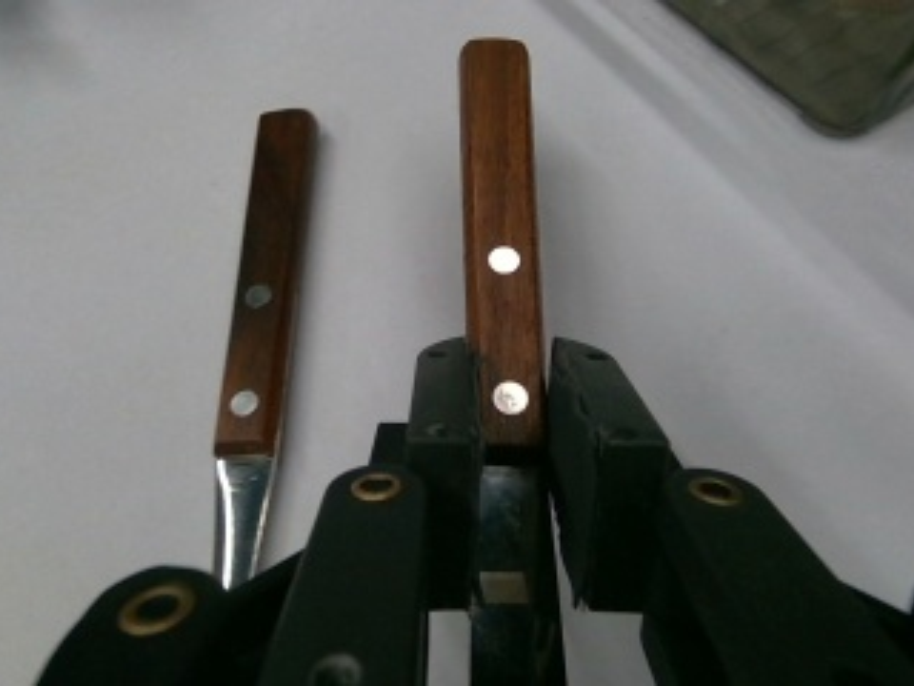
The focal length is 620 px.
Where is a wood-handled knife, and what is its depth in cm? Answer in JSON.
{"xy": [252, 381], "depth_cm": 13.2}
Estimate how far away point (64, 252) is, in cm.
16.6
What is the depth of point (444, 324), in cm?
14.6
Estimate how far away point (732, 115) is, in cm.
16.9
